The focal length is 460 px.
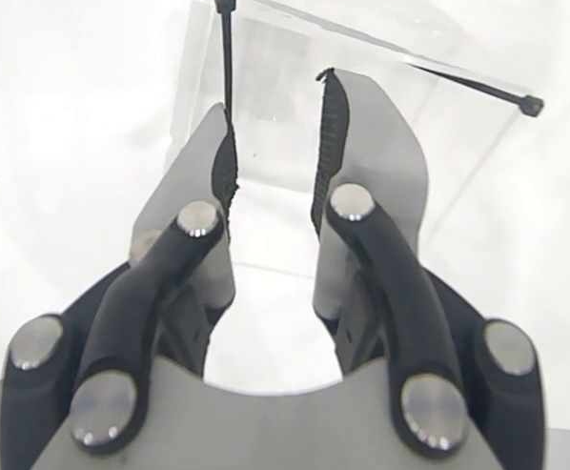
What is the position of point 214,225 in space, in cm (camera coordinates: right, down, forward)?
(-1.3, -0.3, 8.7)

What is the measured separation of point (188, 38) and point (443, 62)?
92 millimetres

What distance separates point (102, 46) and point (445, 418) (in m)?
0.14

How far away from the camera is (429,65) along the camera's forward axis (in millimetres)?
143

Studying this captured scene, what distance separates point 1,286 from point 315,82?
202 millimetres

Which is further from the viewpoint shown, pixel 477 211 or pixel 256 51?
pixel 477 211

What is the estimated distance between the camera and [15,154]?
0.574 ft

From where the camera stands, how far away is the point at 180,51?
5.52 inches

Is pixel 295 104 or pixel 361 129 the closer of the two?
pixel 361 129

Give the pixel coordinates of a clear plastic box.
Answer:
[334, 35]

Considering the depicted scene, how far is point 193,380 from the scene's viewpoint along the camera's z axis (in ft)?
0.23

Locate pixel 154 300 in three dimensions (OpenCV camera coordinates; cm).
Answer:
(-2.1, 1.0, 7.8)

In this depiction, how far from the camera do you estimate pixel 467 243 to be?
8.46 inches

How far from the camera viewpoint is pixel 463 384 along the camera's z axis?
7.5cm

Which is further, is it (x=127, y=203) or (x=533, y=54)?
(x=127, y=203)

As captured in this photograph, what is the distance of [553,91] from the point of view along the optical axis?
153 millimetres

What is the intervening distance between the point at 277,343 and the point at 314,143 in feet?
0.48

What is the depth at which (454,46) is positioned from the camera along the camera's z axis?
0.14m
